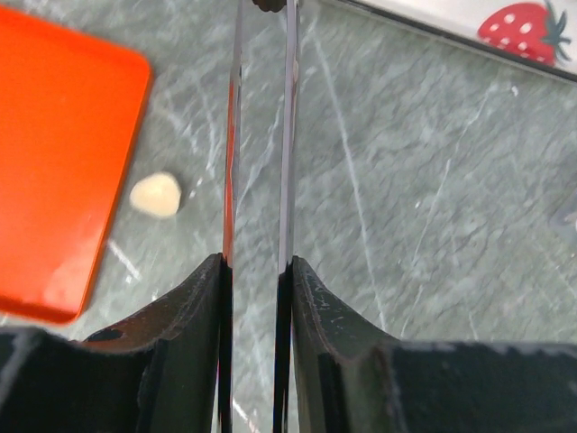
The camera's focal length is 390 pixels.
If you pull the white strawberry-print tray at [564, 36] toward the centre of the photo, on which side of it are you, left or right? left
Turn this picture through a full turn: is the orange tray at [20, 94] then on the left or right of it? left
